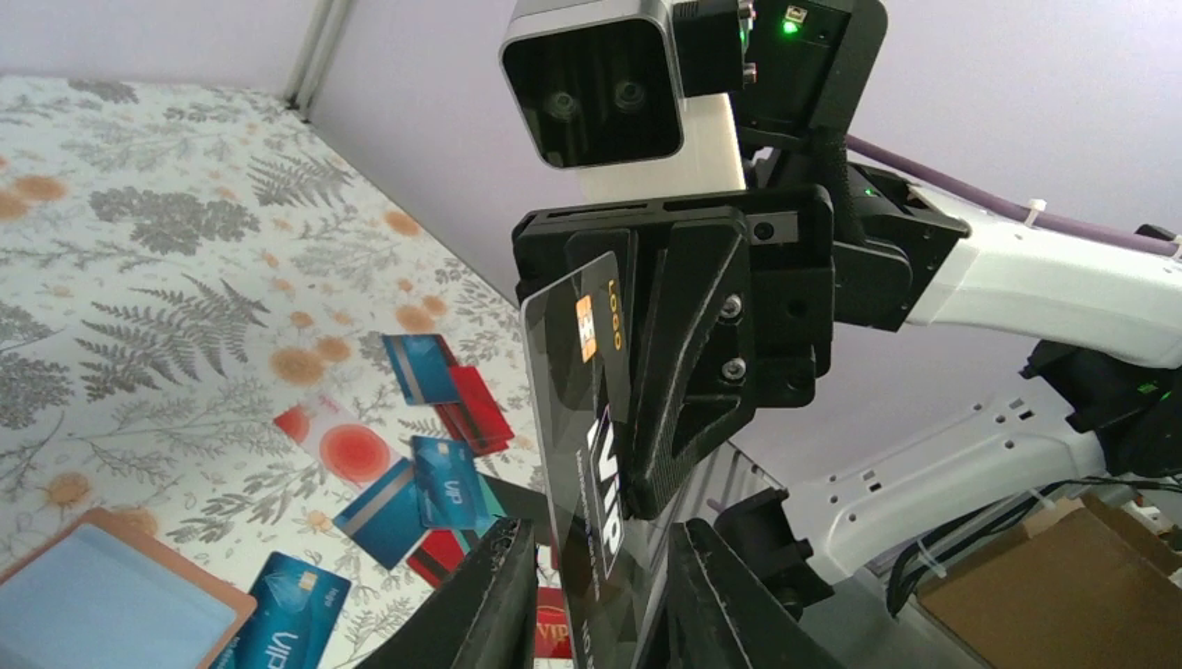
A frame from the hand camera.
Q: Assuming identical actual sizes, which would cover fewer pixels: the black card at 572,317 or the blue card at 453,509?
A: the blue card
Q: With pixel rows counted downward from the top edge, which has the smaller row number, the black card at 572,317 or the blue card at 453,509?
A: the black card
